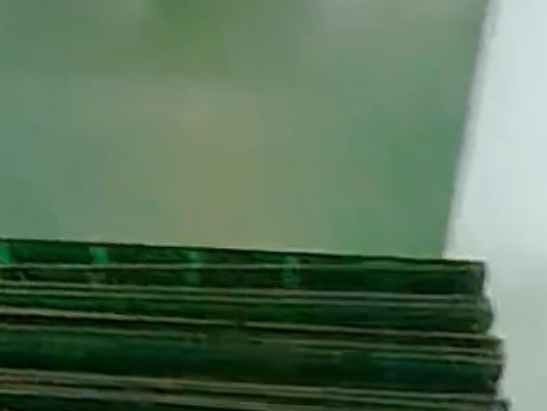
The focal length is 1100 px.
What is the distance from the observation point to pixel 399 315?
99.1 cm

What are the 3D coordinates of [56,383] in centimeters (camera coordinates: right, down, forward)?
(-18.4, 15.1, 93.4)

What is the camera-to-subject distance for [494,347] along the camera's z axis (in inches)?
37.49

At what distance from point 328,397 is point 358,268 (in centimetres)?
15.1

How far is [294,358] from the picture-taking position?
97.4 cm

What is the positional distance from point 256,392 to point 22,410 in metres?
0.20

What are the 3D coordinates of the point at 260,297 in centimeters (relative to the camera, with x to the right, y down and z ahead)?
(-1.2, 8.5, 101.2)

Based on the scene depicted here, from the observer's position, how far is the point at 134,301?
1.01 metres

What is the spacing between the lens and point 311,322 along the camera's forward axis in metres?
0.99

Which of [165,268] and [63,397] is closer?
[63,397]

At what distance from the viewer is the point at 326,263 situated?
1.05m

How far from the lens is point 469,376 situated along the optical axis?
0.93 metres

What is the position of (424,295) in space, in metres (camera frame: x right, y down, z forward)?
(0.138, 0.082, 0.998)

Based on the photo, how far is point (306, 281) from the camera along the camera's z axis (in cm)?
102.2

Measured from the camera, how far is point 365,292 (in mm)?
1009

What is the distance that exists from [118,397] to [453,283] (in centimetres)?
31.7

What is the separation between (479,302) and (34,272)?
0.41 metres

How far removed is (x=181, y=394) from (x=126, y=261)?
0.521ft

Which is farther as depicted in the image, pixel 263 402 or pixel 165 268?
pixel 165 268

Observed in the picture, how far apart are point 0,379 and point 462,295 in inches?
16.13
